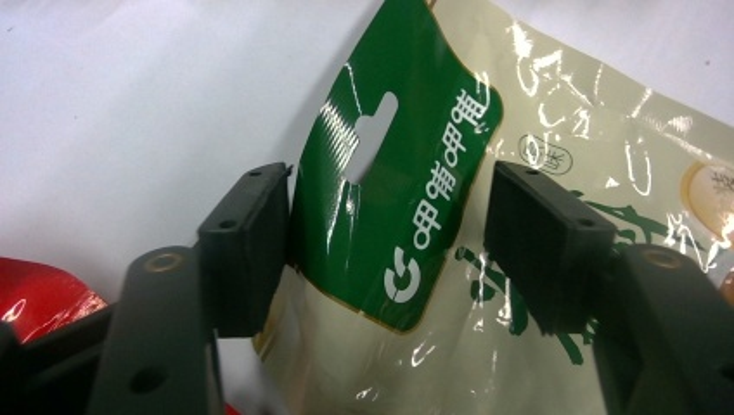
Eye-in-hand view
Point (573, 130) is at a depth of 121 mm.
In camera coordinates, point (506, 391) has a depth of 99 mm.
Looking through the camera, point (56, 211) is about 100 mm away.
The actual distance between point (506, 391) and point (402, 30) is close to 95 mm.
